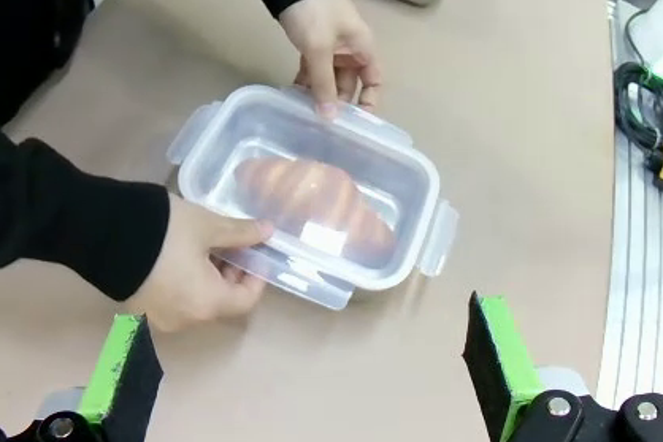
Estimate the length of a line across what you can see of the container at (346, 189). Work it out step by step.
Physical size ≈ 24.3 cm
Edges: (182, 129), (444, 260)
Size in pixels = √((444 − 182)² + (260 − 129)²) = 293 px
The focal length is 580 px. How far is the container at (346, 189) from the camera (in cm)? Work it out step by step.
Distance = focal length × physical size ÷ size in pixels = 580 × 24.3 ÷ 293 = 48.1 cm
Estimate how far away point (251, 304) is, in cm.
40.0
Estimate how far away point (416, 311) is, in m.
0.460
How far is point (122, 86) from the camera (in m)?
0.543
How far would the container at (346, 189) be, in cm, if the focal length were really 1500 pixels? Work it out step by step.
Distance = focal length × physical size ÷ size in pixels = 1500 × 24.3 ÷ 293 = 124.4 cm
